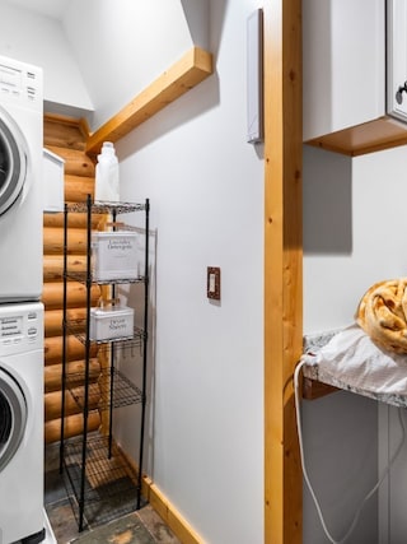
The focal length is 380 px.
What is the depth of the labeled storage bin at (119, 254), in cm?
186.1
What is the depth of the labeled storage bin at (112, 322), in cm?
192.0
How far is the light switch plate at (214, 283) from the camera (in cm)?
150.9
